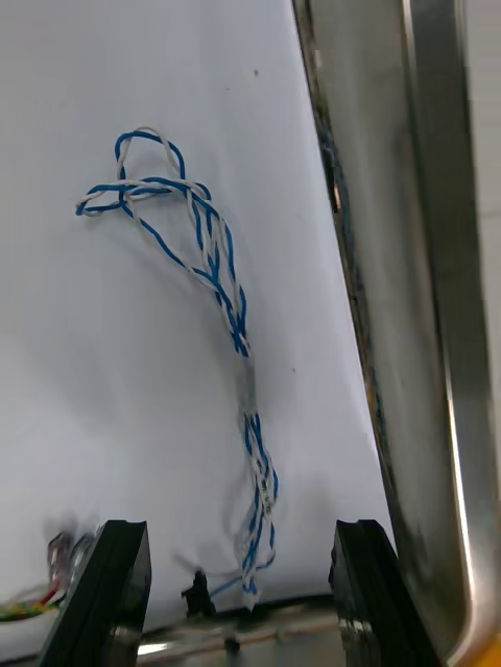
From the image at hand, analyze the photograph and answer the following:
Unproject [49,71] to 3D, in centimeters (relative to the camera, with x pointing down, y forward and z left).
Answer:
(-6.3, 9.8, 4.6)

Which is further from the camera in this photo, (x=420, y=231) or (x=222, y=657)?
(x=222, y=657)

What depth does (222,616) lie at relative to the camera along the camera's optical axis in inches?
6.09

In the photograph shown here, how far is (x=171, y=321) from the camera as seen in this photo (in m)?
0.119

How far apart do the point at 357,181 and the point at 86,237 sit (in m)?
0.073

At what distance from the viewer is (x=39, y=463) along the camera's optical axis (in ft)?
0.436

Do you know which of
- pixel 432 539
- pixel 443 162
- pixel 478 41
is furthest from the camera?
pixel 432 539

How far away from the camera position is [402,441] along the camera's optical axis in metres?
0.126

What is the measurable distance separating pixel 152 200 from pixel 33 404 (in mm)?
72

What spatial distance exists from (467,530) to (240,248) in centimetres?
9.8

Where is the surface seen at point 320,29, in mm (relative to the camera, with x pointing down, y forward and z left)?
(-71, 96, -19)

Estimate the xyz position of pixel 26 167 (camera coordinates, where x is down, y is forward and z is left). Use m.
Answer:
(-0.043, 0.104, 0.055)

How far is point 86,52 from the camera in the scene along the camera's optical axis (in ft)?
0.319

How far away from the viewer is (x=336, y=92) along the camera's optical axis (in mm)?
98

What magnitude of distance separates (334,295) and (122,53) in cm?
8.2

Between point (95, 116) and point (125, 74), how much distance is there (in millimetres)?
12

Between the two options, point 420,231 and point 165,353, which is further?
point 165,353

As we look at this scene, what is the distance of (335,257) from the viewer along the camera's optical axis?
0.380 feet

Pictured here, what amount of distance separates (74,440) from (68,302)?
1.79 inches

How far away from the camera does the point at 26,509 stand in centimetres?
13.8

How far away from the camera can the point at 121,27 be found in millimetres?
96

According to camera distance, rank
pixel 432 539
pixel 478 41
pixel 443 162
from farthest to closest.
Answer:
pixel 432 539, pixel 478 41, pixel 443 162

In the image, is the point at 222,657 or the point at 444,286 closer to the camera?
the point at 444,286
